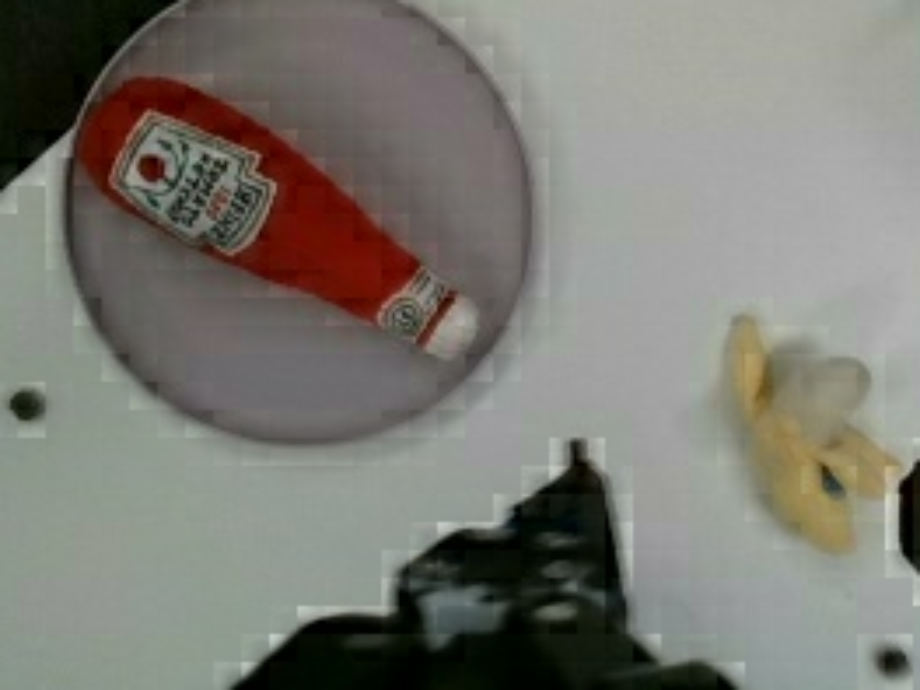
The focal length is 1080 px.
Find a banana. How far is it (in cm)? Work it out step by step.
Position in the image: (799, 450)
Opposite edges: (784, 345), (853, 544)
Span in pixels = √((853 - 784)² + (544 - 345)²) = 211 px
True span ≈ 11.5 cm
Depth = focal length · true span / span in pixels = 1080 · 11.5 / 211 = 58.9 cm
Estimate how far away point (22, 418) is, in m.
0.567
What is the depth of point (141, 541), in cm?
57.0
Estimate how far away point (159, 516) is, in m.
0.571
